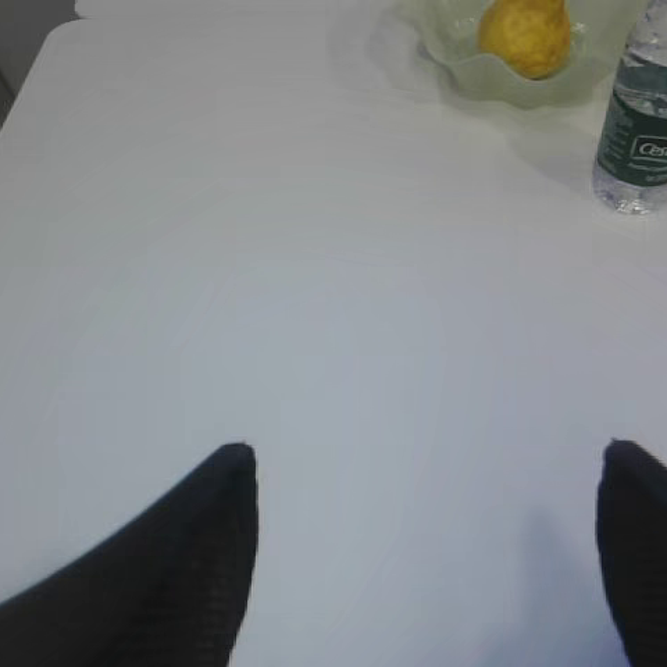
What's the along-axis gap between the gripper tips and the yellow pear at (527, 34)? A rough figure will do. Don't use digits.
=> forty-two centimetres
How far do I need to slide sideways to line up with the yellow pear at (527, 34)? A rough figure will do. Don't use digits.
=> seven centimetres right
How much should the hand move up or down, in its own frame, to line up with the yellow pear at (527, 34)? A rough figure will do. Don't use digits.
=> eight centimetres up
